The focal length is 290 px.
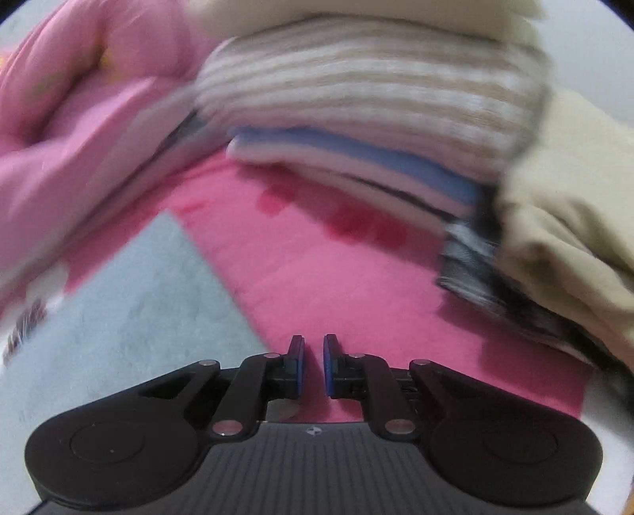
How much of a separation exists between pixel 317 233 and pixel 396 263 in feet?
0.23

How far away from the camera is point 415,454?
49mm

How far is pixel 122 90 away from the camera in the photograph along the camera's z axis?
242mm

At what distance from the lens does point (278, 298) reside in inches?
7.71

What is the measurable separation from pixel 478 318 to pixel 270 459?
15.1cm

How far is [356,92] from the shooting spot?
13.0 cm

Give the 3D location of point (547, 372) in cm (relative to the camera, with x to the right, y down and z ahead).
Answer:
(13.1, 5.7, 12.1)

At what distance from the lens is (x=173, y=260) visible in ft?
0.76

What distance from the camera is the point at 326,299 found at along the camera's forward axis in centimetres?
18.9

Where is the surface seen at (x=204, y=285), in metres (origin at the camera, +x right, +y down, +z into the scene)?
(-0.081, 0.010, 0.208)

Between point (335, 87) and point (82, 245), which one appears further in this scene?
point (82, 245)

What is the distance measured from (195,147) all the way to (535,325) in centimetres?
39.4

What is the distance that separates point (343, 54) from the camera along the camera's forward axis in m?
0.12

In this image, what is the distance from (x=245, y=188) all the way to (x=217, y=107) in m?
0.09

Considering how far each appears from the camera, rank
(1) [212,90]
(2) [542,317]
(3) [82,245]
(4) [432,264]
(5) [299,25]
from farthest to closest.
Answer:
(3) [82,245] → (1) [212,90] → (4) [432,264] → (5) [299,25] → (2) [542,317]

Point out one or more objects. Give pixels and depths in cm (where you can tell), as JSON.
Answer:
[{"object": "grey sweatpants", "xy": [131, 317], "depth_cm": 20.1}, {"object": "pink quilt", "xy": [79, 119]}, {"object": "beige garment", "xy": [567, 206]}]

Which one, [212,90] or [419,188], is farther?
[212,90]

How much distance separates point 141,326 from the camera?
193 mm
